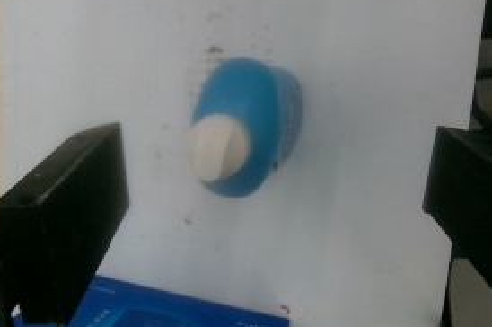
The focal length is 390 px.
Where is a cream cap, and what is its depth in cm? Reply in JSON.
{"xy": [218, 148], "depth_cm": 19.3}
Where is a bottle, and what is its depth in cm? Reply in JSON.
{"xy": [252, 128], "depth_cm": 21.4}
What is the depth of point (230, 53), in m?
0.387
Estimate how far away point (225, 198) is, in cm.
40.4
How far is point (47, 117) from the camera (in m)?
0.447
